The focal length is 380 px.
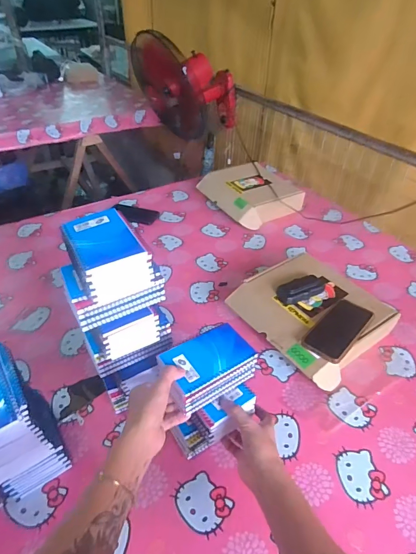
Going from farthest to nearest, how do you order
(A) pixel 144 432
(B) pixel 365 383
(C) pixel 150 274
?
(B) pixel 365 383 → (C) pixel 150 274 → (A) pixel 144 432

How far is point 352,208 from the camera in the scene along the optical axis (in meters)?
1.370

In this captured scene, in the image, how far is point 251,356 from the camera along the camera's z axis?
1.936 feet

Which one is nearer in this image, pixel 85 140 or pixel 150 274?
pixel 150 274

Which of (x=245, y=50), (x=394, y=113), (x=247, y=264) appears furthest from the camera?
(x=245, y=50)

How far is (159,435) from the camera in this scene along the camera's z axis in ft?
1.598

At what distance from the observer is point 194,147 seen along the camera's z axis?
2.102m

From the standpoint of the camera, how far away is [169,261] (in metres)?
1.069

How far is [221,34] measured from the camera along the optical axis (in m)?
2.209

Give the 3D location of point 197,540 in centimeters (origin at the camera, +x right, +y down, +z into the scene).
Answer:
(-1.5, 38.3, 54.7)

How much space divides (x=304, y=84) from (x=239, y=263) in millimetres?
1109

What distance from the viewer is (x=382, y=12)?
1.333 m

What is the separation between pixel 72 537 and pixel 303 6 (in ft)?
6.398

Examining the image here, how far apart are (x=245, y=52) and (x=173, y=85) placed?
26.50 inches

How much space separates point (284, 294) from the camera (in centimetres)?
85.5

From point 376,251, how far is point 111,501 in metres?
0.998

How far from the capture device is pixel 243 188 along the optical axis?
1270mm

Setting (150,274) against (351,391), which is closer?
(150,274)

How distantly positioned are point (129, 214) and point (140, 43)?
2.834 feet

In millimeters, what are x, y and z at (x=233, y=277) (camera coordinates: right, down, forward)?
(70, 1, 1029)

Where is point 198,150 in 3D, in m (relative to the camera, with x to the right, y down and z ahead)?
(-0.051, -0.699, 2.089)

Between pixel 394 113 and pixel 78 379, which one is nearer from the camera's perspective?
pixel 78 379

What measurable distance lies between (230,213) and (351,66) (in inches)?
33.17
